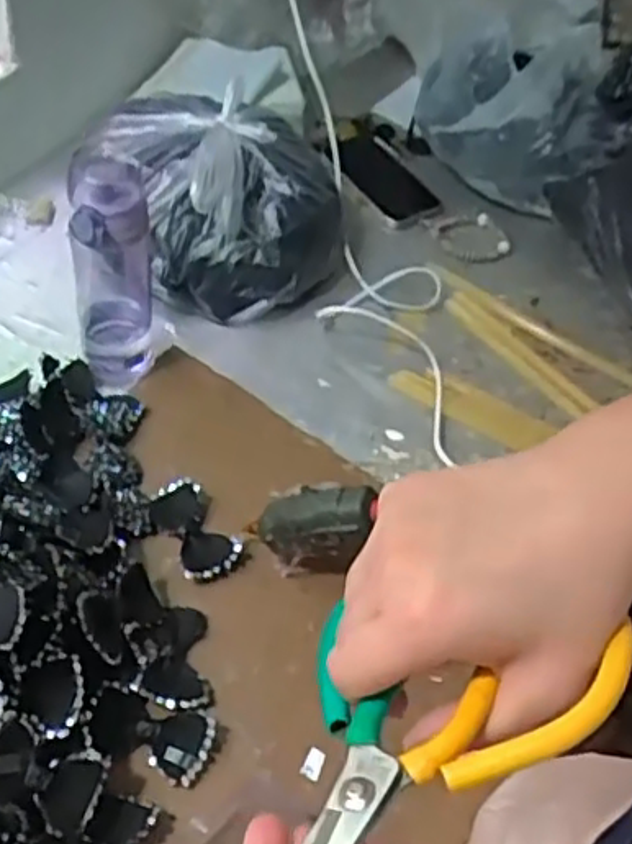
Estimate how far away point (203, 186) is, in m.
0.91
